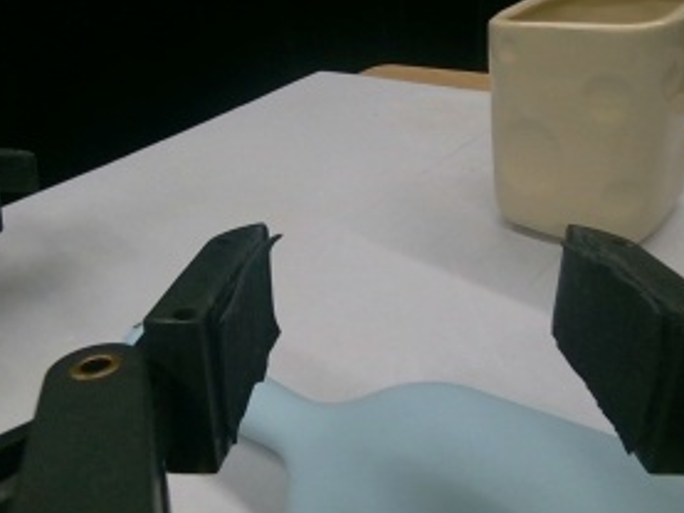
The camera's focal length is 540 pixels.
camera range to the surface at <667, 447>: 0.076 meters.
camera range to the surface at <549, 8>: 0.262 meters.
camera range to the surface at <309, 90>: 0.557 meters.
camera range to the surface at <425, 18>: 1.398 meters.
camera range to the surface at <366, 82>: 0.548 meters.
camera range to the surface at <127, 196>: 0.414 meters.
